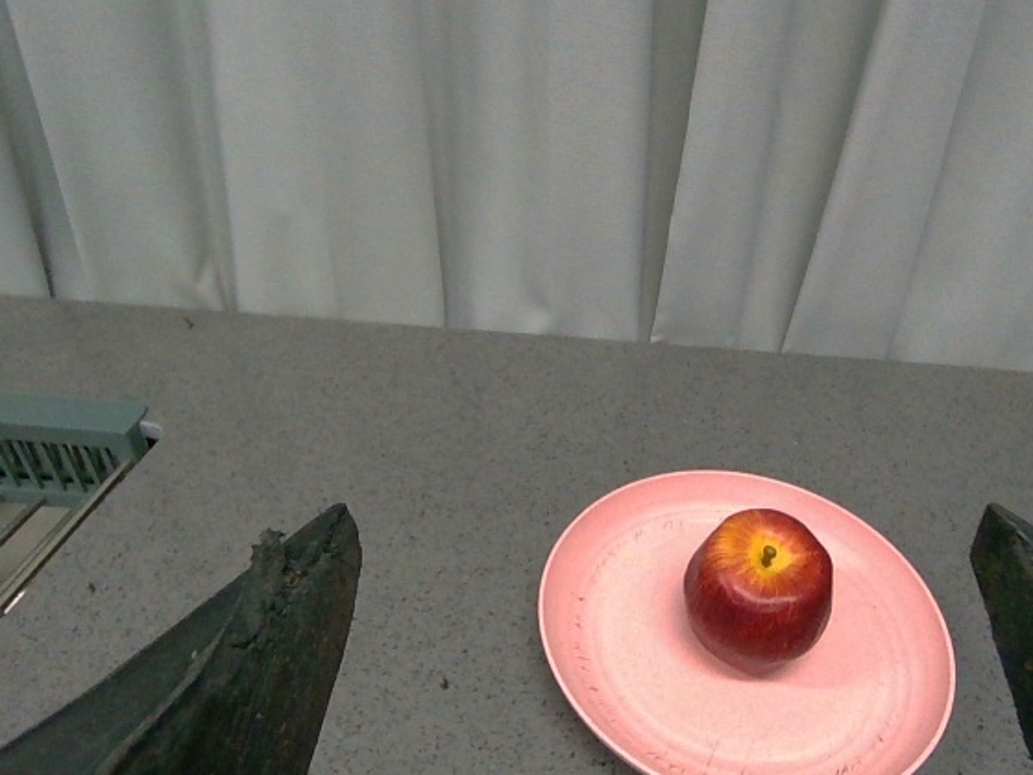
The estimated depth of the plate at 815,738 from the camera is 375 mm.
The picture puts the apple at 758,585 at a depth of 369 mm.
From the image, the width of the apple at 758,585 is estimated at 81 mm.
Measured point to point, the plate at 815,738 and the apple at 758,585 are 87 mm apart.
